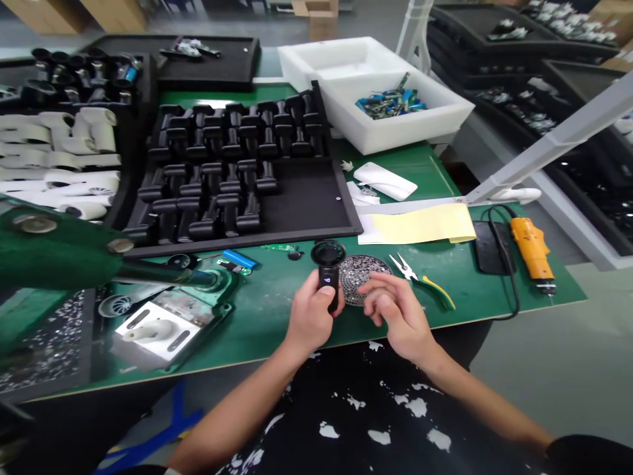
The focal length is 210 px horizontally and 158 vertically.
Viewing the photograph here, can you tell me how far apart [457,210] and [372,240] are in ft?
0.61

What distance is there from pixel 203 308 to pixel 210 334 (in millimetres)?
62

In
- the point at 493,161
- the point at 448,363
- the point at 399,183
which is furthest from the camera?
the point at 493,161

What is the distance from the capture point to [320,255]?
0.825 ft

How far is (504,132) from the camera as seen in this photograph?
1.701ft

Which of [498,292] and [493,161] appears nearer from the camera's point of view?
[498,292]

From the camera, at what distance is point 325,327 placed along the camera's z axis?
23.9 cm

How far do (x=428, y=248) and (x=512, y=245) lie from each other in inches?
7.25

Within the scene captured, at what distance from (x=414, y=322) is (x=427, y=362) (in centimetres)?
6.9

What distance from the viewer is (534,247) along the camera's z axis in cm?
35.9

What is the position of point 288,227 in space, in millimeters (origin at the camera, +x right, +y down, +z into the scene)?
(-53, -26, 413)

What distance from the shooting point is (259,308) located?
37.4cm

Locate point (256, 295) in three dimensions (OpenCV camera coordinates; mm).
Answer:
(-106, 138, 385)

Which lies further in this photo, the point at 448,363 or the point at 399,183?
the point at 399,183

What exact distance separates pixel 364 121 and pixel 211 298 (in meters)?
0.56

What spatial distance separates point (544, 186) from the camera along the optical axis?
0.47 m

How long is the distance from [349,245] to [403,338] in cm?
23.4

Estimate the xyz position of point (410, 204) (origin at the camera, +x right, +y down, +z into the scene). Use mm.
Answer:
(222, -102, 461)

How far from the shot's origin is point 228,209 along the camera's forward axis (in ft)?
1.39

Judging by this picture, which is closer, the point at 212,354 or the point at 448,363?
the point at 448,363

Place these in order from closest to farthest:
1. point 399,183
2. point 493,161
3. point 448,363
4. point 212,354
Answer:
point 448,363
point 212,354
point 399,183
point 493,161

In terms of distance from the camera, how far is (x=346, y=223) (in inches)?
16.37

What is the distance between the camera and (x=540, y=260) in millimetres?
348
